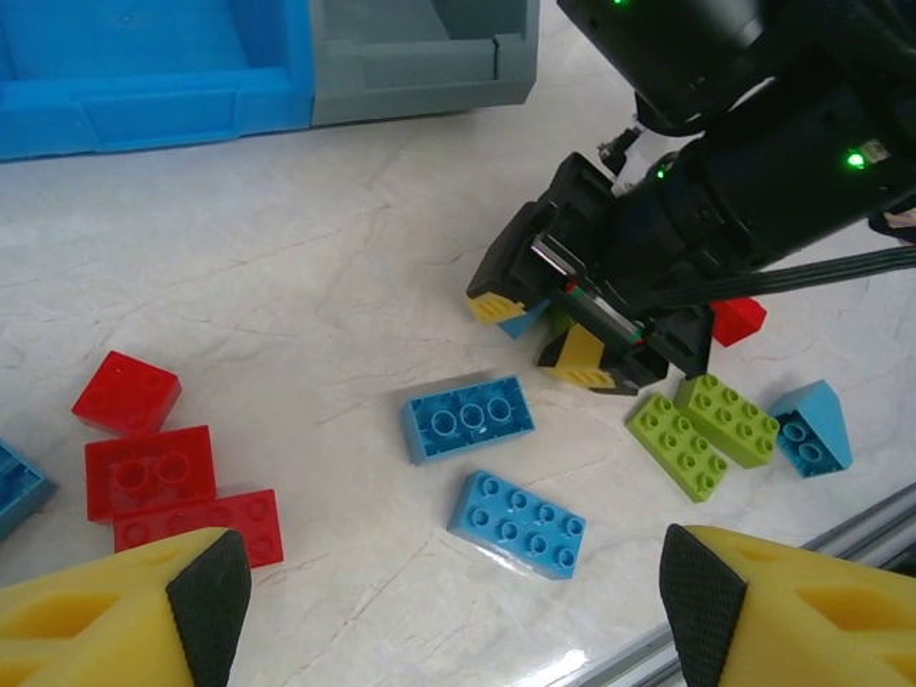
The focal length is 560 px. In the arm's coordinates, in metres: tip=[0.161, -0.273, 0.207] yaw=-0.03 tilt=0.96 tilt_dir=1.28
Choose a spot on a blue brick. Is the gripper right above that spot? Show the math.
Blue brick: pixel (504, 518)
Spot straight below the gripper: (308, 597)
Gap right in the image: about 0.089 m
Gap up in the image: about 0.036 m
Image right, in the arm's axes = (cos(yaw), sin(yaw)) = (cos(-0.03), sin(-0.03)) = (1.000, -0.030)
Image up, in the arm's axes = (-sin(yaw), cos(yaw)) = (0.030, 1.000)
Move = gap right * image right + gap up * image up = 0.089 * (1.000, -0.030) + 0.036 * (0.030, 1.000) = (0.090, 0.033) m
Goal = tip + move = (0.161, -0.273) + (0.090, 0.033) = (0.251, -0.240) m
Distance to move = sqrt(0.090^2 + 0.033^2) = 0.096 m
Lined up (within 0.02 m)? 0.096 >= 0.02, so no
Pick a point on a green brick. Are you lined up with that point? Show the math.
Green brick: pixel (660, 428)
Spot straight below the gripper: (308, 597)
Gap right in the image: about 0.197 m
Gap up in the image: about 0.094 m
Image right, in the arm's axes = (cos(yaw), sin(yaw)) = (cos(-0.03), sin(-0.03)) = (1.000, -0.030)
Image up, in the arm's axes = (-sin(yaw), cos(yaw)) = (0.030, 1.000)
Move = gap right * image right + gap up * image up = 0.197 * (1.000, -0.030) + 0.094 * (0.030, 1.000) = (0.200, 0.088) m
Goal = tip + move = (0.161, -0.273) + (0.200, 0.088) = (0.361, -0.185) m
Distance to move = sqrt(0.200^2 + 0.088^2) = 0.219 m
Lined up (within 0.02 m)? 0.219 >= 0.02, so no
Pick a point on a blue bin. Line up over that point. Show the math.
Blue bin: pixel (96, 103)
Spot straight below the gripper: (308, 597)
Gap right in the image: about -0.125 m
Gap up in the image: about 0.206 m
Image right, in the arm's axes = (cos(yaw), sin(yaw)) = (cos(-0.03), sin(-0.03)) = (1.000, -0.030)
Image up, in the arm's axes = (-sin(yaw), cos(yaw)) = (0.030, 1.000)
Move = gap right * image right + gap up * image up = -0.125 * (1.000, -0.030) + 0.206 * (0.030, 1.000) = (-0.119, 0.210) m
Goal = tip + move = (0.161, -0.273) + (-0.119, 0.210) = (0.042, -0.063) m
Distance to move = sqrt((-0.119)^2 + 0.210^2) = 0.241 m
Lined up before the move (within 0.02 m)? 0.241 >= 0.02, so no
